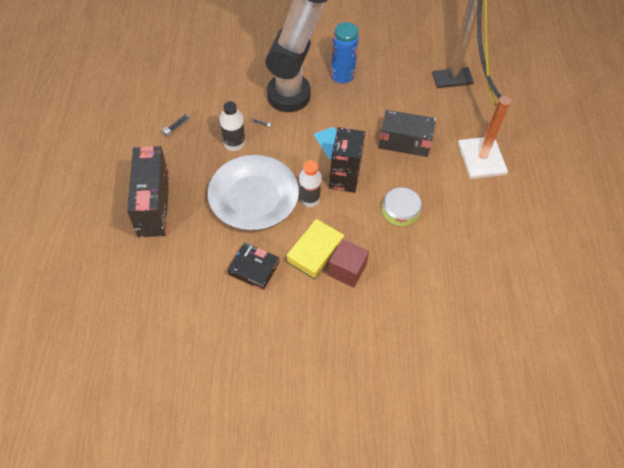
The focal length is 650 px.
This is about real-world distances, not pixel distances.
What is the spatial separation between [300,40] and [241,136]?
0.256 metres

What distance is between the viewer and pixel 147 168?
1.366 m

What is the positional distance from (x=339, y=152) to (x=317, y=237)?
0.606ft

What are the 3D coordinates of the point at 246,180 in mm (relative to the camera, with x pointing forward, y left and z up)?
(1479, 151, 123)

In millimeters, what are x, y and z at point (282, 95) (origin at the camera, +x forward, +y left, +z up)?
(1574, 72, 339)

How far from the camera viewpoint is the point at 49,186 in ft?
4.806

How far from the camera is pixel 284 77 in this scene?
4.925 feet

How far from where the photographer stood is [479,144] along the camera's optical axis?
5.030 feet

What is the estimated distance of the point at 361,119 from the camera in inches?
62.46

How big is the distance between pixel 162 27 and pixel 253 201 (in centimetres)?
63.7

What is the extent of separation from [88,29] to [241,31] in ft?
1.376

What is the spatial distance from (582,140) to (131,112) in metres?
1.094

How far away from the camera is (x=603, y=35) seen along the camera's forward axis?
1.753m

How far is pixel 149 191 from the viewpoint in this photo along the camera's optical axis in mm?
1335

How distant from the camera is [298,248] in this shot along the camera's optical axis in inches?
53.34

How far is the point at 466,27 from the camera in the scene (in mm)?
1500

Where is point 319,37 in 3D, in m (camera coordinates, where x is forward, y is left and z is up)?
(1.734, -0.021, 0.527)

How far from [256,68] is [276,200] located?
421 mm
